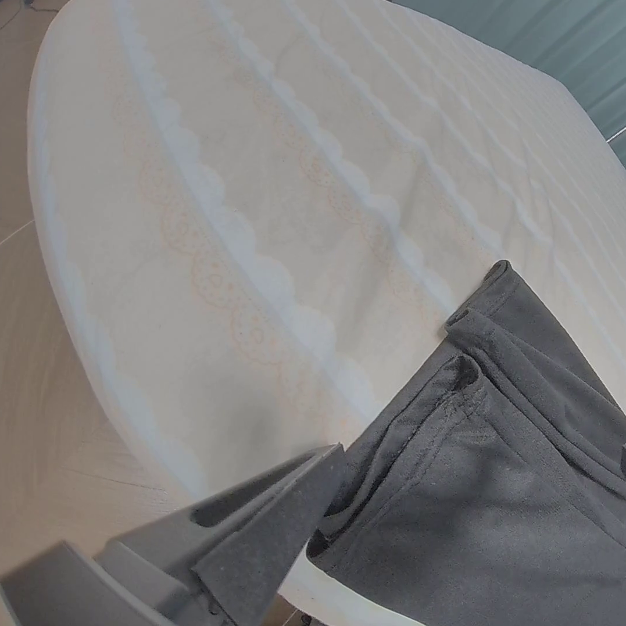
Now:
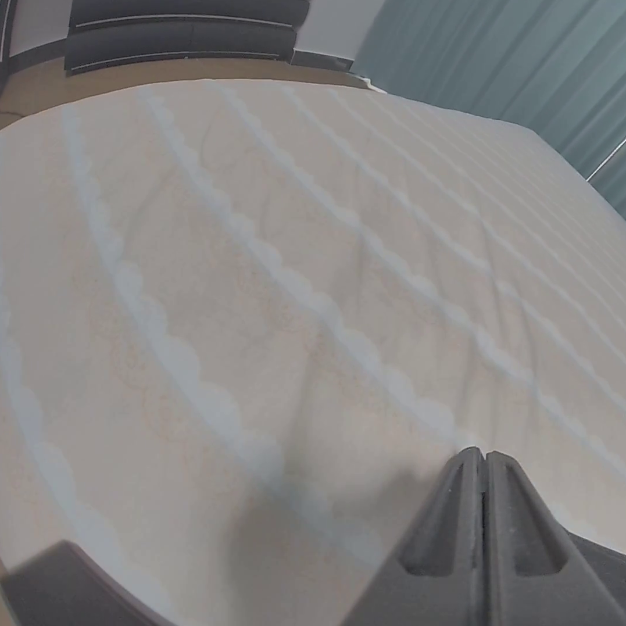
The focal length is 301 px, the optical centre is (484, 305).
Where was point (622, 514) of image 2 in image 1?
[607, 370]
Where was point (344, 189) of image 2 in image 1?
[426, 84]
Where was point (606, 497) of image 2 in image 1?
[597, 351]
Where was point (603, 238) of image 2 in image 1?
[614, 189]
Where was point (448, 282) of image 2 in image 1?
[498, 166]
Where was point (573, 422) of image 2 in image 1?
[577, 290]
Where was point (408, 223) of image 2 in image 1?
[471, 120]
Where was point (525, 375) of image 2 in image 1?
[546, 243]
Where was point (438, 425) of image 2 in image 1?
[490, 244]
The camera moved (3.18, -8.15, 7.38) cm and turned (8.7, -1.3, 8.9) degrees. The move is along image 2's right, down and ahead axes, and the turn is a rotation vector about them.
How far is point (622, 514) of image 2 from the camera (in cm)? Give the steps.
Match in image 1: (607, 370)
Lens distortion: too large to triangulate
Estimated depth ~ 20.2 cm
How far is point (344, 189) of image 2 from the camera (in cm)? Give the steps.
Match in image 1: (426, 84)
Lens distortion: too large to triangulate
Estimated depth ~ 23.7 cm
